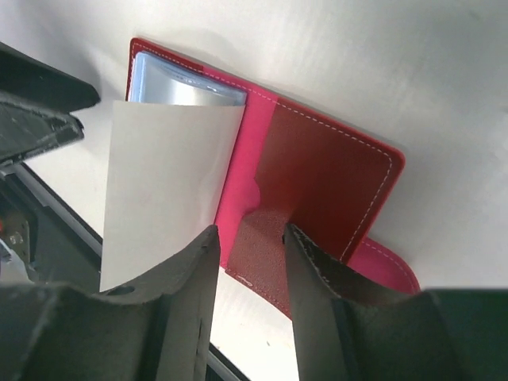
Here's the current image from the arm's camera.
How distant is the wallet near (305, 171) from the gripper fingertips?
38 mm
